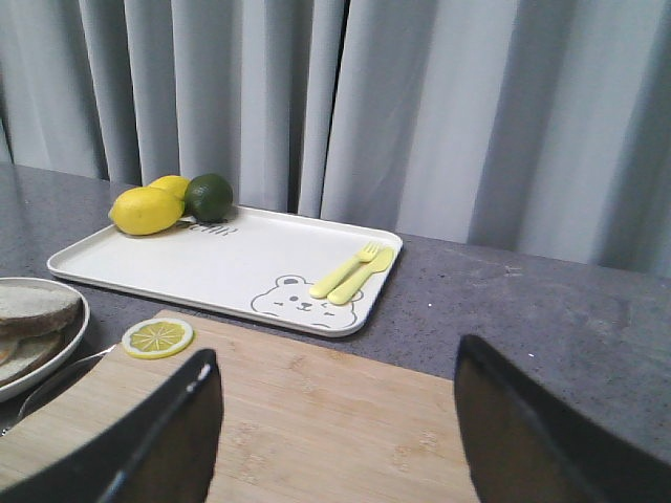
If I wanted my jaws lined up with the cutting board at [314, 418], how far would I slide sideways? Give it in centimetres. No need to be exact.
Roughly 2 cm to the left for the cutting board at [314, 418].
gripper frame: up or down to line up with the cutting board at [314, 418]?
In gripper coordinates, pointing straight at the cutting board at [314, 418] requires the gripper to move down.
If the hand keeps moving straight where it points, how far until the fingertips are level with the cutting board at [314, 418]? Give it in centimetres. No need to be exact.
Approximately 21 cm.
